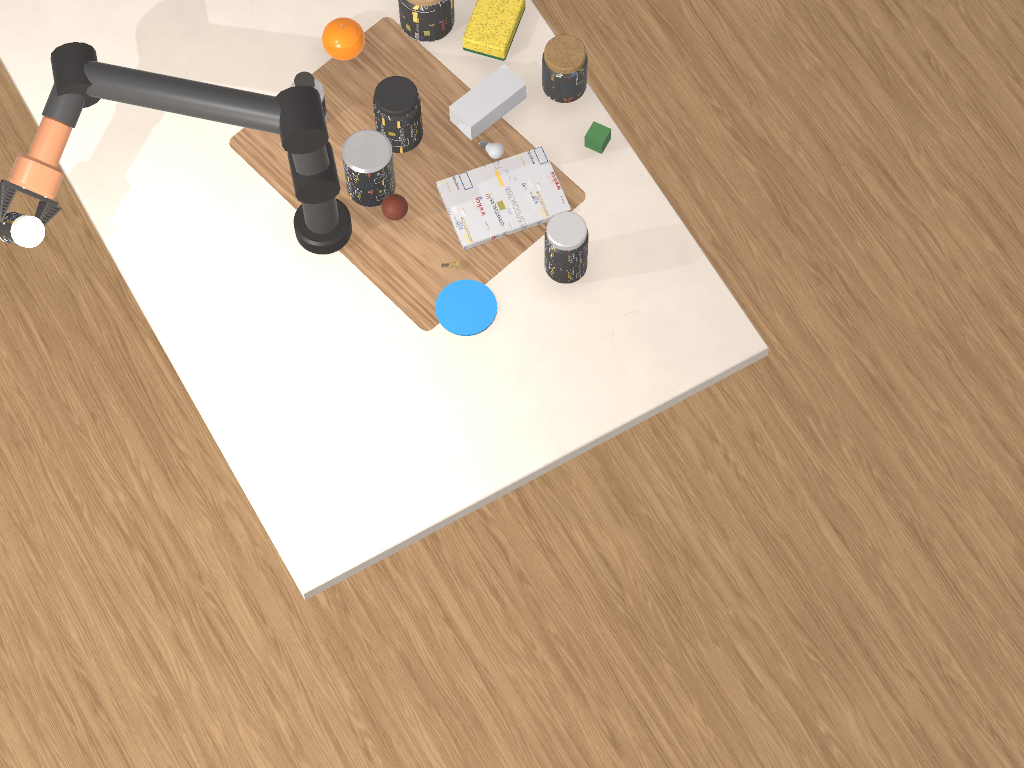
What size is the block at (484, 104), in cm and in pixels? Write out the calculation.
True size ≈ 12.0 cm
Edge pixels: (457, 125), (518, 78)
Apparent size = √((518 - 457)² + (125 - 78)²) = 77 px
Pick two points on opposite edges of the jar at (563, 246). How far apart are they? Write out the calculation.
True size ≈ 6.0 cm
Edge pixels: (545, 246), (587, 248)
Apparent size = √((587 - 545)² + (248 - 246)²) = 42 px
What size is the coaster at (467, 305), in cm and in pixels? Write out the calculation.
True size ≈ 8.8 cm
Edge pixels: (445, 328), (486, 287)
Apparent size = √((486 - 445)² + (328 - 287)²) = 58 px
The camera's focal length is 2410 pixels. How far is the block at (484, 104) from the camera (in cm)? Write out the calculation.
Distance = focal length · true size / apparent size = 2410 · 12.0 / 77 = 375.6 cm
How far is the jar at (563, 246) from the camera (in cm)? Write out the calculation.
Distance = focal length · true size / apparent size = 2410 · 6.0 / 42 = 344.3 cm
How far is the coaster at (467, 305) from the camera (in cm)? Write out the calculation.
Distance = focal length · true size / apparent size = 2410 · 8.8 / 58 = 365.7 cm
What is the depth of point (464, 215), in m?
3.593
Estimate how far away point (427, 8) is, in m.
3.648
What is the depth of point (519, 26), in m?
3.745
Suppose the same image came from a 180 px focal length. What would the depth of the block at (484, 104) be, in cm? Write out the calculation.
Distance = focal length · true size / apparent size = 180 · 12.0 / 77 = 28.1 cm
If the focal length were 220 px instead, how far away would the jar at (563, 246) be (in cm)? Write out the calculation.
Distance = focal length · true size / apparent size = 220 · 6.0 / 42 = 31.4 cm
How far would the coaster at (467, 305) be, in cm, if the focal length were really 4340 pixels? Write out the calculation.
Distance = focal length · true size / apparent size = 4340 · 8.8 / 58 = 658.5 cm
